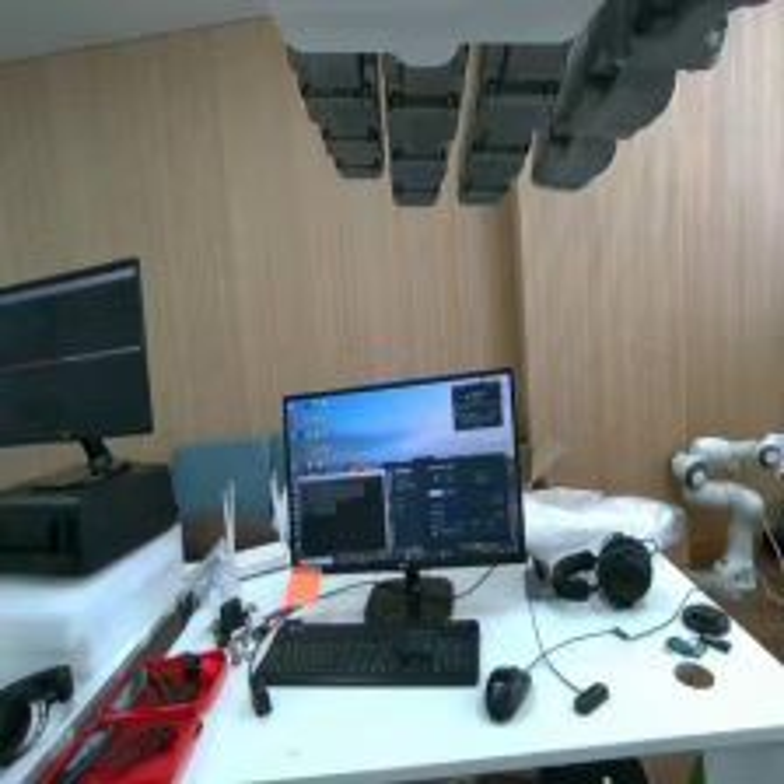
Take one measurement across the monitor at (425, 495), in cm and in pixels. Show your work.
True span ≈ 52.6 cm
Endpoints: (292, 505), (519, 488)
Span in pixels = √((519 − 292)² + (505 − 488)²) = 228 px
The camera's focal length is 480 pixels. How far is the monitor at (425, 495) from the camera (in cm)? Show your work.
Depth = focal length × true span / span in pixels = 480 × 52.6 / 228 = 110.7 cm
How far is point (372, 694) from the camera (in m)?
0.876
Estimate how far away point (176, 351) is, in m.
2.784
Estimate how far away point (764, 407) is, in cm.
258.3
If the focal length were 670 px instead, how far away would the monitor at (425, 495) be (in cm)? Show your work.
Depth = focal length × true span / span in pixels = 670 × 52.6 / 228 = 154.6 cm
